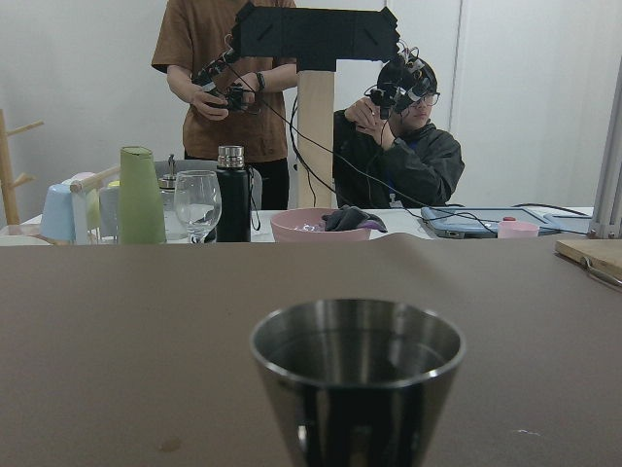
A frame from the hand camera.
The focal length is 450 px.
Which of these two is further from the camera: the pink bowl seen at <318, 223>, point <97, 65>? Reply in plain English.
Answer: Of the pink bowl seen at <318, 223> and point <97, 65>, the one sitting further away is point <97, 65>.
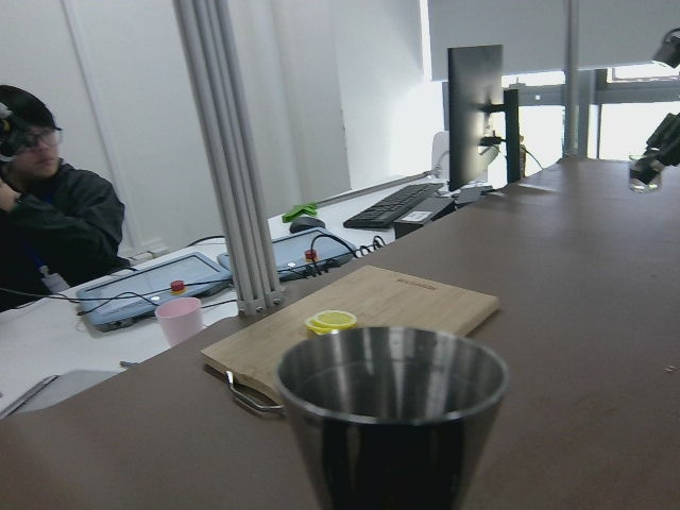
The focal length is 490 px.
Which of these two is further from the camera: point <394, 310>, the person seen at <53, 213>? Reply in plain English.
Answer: Of point <394, 310> and the person seen at <53, 213>, the one sitting further away is the person seen at <53, 213>.
